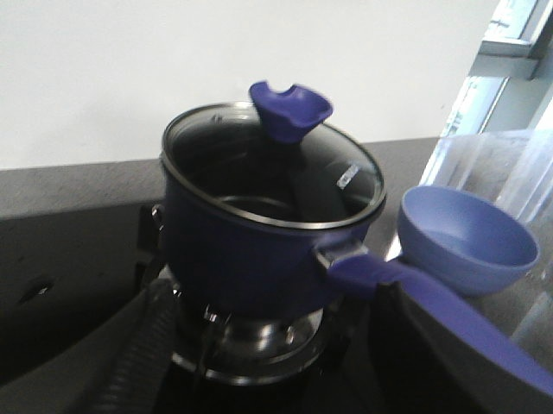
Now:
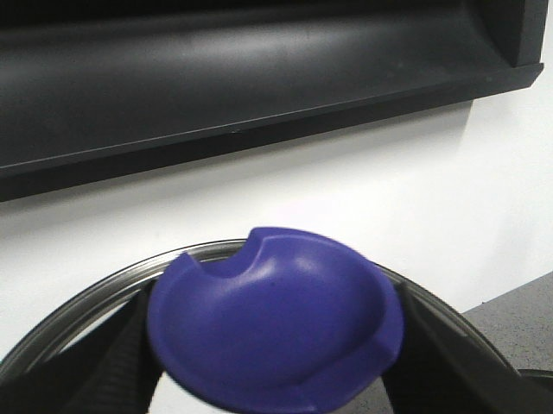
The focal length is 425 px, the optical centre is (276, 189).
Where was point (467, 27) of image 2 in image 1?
out of view
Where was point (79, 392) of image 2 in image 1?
on the gripper
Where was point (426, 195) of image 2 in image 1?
[272, 21]
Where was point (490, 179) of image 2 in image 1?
[332, 32]
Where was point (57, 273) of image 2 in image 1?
out of view
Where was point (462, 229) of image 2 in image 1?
[298, 70]
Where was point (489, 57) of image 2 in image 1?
out of view
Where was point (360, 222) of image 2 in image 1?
[206, 21]
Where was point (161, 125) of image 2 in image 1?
out of view
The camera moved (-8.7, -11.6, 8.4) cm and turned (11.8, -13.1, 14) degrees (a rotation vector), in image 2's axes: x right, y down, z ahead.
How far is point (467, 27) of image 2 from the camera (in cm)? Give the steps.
Match in image 1: out of view, so can't triangulate
Depth by eye ≈ 40.3 cm
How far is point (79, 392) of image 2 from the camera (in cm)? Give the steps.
Match in image 1: it moves with the camera, so can't triangulate
Depth by eye ≈ 6.4 cm
